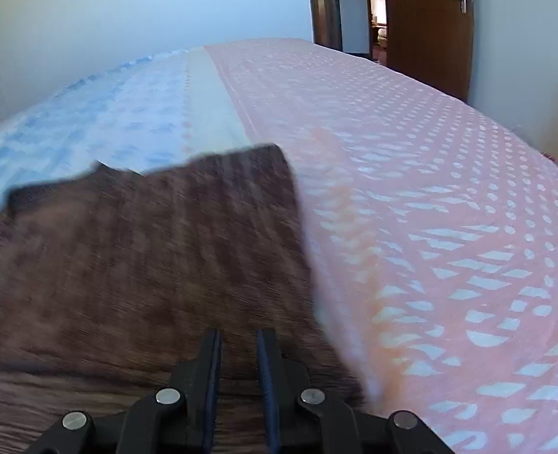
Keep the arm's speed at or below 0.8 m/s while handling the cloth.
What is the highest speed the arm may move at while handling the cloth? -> The arm may move at up to 0.8 m/s.
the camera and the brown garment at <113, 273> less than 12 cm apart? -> no
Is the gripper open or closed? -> Open, with a gap between fingers
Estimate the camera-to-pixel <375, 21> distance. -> approximately 343.6 cm
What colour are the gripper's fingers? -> Black
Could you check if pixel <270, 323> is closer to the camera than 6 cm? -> no
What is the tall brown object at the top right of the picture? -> It is a door.
